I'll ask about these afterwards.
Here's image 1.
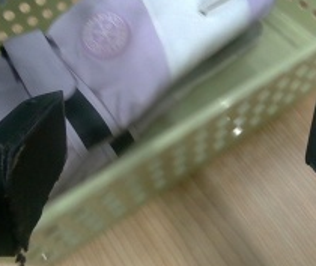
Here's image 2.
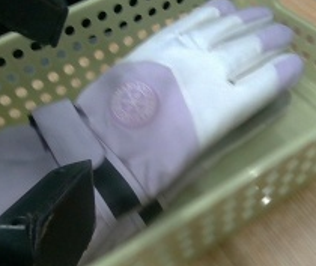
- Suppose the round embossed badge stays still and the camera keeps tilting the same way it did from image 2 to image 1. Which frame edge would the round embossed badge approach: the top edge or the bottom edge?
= the top edge
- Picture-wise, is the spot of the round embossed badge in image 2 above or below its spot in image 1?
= below
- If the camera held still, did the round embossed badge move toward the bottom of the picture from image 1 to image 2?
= yes
